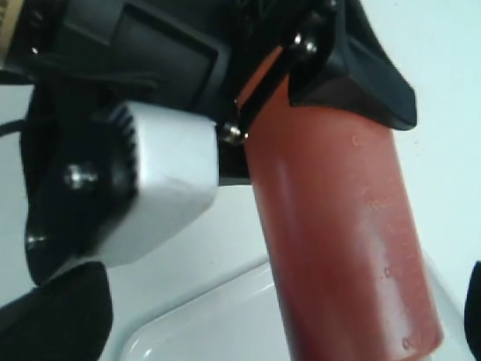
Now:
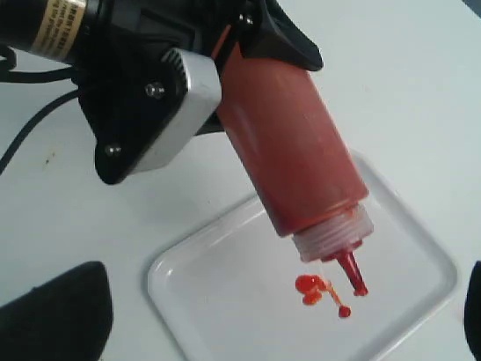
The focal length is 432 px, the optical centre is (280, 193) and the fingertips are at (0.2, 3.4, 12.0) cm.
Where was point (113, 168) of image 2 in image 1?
[43, 260]
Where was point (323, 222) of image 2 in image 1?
out of view
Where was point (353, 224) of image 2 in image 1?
out of view
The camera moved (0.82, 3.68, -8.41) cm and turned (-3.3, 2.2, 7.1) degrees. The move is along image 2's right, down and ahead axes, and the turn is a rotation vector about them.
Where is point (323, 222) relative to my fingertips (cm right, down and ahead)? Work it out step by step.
Match in image 1: out of view, so can't triangulate
Depth by eye ~ 22.8 cm
Right of the camera = (x - centre x) * depth / focal length = (323 - 280) * 22.8 / 432 = 2.3 cm
Down from the camera = (y - centre y) * depth / focal length = (222 - 193) * 22.8 / 432 = 1.5 cm
Offset = (right, down, depth) - fingertips = (2.3, 1.5, 22.8) - (0.2, 3.4, 12.0) = (2.1, -1.9, 10.8) cm
If I closed now, would that point be between the fingertips? no
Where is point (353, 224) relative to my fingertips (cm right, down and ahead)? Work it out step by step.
Match in image 1: out of view, so can't triangulate
Depth by eye ~ 22.8 cm
Right of the camera = (x - centre x) * depth / focal length = (353 - 280) * 22.8 / 432 = 3.9 cm
Down from the camera = (y - centre y) * depth / focal length = (224 - 193) * 22.8 / 432 = 1.6 cm
Offset = (right, down, depth) - fingertips = (3.9, 1.6, 22.8) - (0.2, 3.4, 12.0) = (3.7, -1.8, 10.8) cm
If I closed now, would that point be between the fingertips? no
